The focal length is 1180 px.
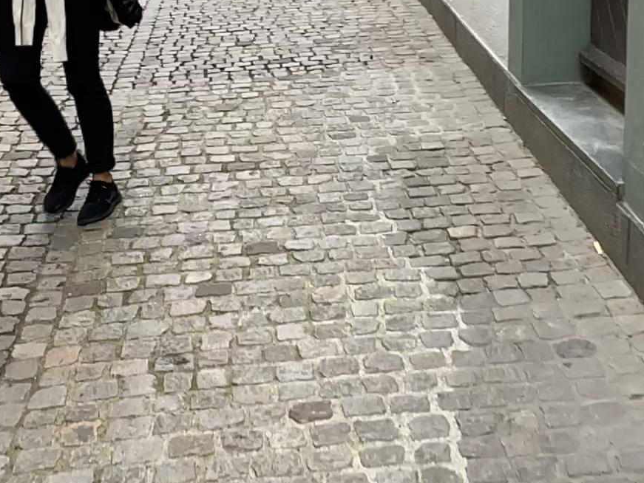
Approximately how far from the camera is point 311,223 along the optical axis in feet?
12.4

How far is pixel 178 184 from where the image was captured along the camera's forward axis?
418 cm

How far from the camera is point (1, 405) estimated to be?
2829 millimetres

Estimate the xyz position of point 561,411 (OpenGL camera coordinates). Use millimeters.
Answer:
(531, -376, -2646)

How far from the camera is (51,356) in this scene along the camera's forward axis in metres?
3.04

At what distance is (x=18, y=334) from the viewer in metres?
3.17

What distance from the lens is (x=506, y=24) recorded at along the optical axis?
481 centimetres

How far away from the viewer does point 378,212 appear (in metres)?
3.84

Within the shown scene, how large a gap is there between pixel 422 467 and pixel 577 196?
4.78 feet

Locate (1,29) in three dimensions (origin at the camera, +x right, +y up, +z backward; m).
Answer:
(-1.03, 0.68, -3.78)

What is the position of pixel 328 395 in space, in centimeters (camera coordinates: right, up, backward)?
(2, -35, -277)

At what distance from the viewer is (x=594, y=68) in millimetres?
4272

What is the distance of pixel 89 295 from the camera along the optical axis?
11.0ft
